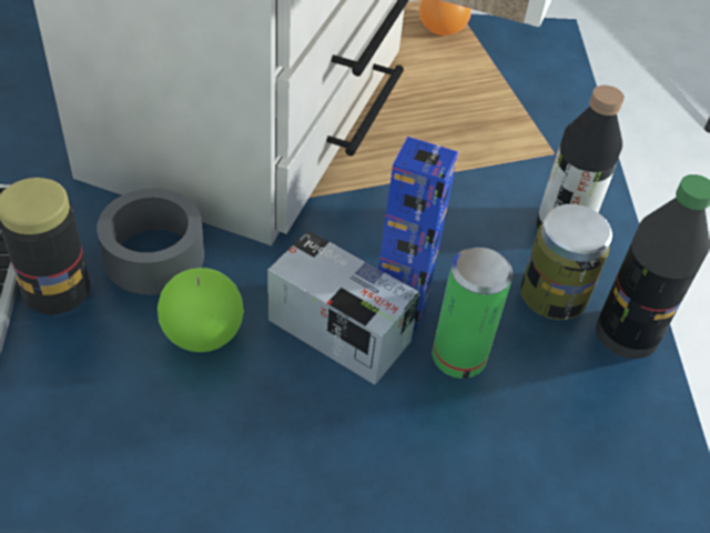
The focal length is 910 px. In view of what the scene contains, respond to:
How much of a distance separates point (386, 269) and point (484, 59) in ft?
1.546

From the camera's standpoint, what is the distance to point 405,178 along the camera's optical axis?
0.760m

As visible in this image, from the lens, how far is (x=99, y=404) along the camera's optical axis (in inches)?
32.27

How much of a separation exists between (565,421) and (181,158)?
1.484 ft

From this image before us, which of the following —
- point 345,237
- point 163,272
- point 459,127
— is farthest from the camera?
point 459,127

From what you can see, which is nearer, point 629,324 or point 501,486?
point 501,486

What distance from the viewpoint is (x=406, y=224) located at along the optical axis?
798mm

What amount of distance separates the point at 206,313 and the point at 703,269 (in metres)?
1.308

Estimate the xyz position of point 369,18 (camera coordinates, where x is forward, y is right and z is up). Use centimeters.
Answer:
(100.0, 1.6, 27.2)

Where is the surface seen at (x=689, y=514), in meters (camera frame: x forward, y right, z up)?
(0.788, 0.289, -0.214)

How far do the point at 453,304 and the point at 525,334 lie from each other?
5.63 inches

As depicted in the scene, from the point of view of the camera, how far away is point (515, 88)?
1.168m

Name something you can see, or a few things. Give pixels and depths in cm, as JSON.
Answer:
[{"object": "bottle", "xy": [586, 154], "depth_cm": 89.5}, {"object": "jar", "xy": [566, 261], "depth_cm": 85.5}, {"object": "box", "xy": [416, 214], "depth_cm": 78.5}]

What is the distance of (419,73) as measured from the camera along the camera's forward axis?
1.174m

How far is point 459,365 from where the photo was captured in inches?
33.30

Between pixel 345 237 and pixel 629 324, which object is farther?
pixel 345 237

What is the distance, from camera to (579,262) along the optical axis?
854 millimetres

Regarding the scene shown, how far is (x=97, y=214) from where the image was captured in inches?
38.29
